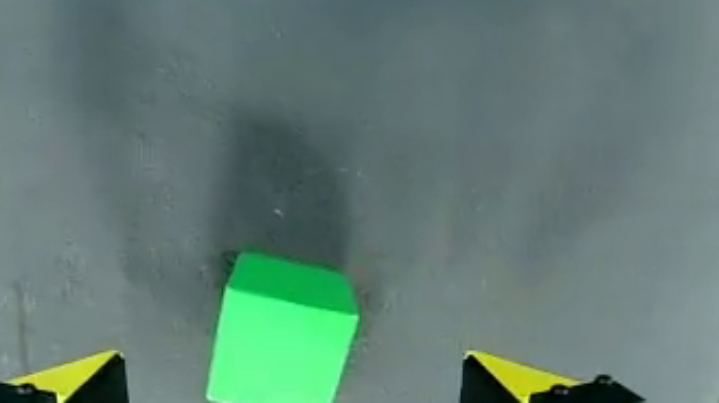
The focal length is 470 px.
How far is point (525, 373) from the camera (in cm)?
8.5
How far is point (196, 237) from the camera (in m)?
0.118
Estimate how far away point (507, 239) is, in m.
0.120
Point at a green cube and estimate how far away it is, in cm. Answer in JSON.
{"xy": [281, 336], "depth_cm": 9.2}
